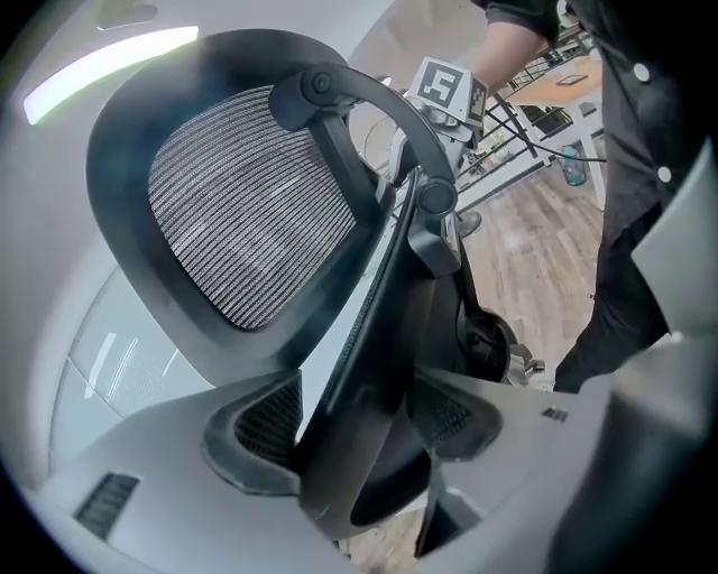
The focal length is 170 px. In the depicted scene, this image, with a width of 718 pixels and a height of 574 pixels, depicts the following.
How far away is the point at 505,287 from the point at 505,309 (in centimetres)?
15.4

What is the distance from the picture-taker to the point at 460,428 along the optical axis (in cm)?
6.1

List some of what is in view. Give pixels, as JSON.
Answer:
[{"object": "backrest", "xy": [242, 203]}]

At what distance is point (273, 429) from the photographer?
0.070 metres

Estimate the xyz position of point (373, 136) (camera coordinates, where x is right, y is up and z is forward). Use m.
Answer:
(0.135, 1.392, 1.254)

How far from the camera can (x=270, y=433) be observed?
0.068 meters

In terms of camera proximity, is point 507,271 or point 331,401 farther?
point 507,271

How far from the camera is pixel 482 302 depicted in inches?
36.77

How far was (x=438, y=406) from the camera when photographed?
77 millimetres

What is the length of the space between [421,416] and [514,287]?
1119 mm

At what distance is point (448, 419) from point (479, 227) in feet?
5.612

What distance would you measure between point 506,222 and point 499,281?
0.573m

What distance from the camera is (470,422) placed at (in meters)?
0.056

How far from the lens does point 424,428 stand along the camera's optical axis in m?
0.086

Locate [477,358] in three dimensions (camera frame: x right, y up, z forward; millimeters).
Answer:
(191, -116, 227)

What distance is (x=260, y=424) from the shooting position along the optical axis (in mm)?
63
